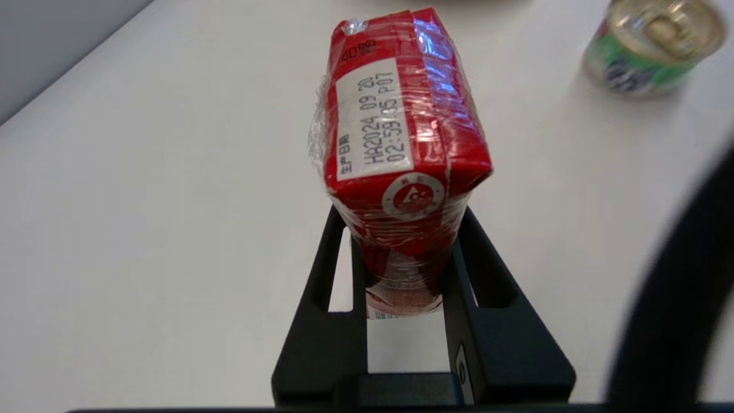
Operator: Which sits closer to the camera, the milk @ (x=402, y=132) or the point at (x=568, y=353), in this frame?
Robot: The milk @ (x=402, y=132).
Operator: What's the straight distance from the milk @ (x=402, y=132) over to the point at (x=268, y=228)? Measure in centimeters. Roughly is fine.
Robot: 17 centimeters.
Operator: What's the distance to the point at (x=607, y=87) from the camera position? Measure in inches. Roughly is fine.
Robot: 10 inches.
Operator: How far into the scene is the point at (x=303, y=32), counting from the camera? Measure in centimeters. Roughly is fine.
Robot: 28 centimeters.
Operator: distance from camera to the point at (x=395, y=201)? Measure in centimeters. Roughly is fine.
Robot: 6 centimeters.
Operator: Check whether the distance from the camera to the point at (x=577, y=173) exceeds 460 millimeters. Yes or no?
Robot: No.
